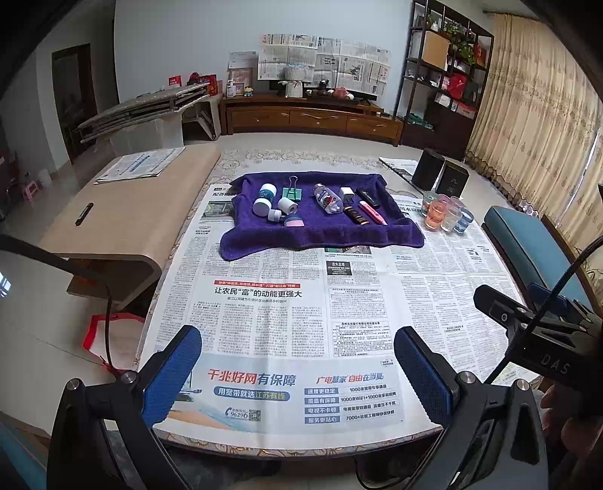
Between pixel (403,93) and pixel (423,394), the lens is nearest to pixel (423,394).
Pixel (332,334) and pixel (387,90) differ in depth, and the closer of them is pixel (332,334).
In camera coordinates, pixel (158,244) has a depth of 350 mm.
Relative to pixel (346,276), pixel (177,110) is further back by 630 mm.
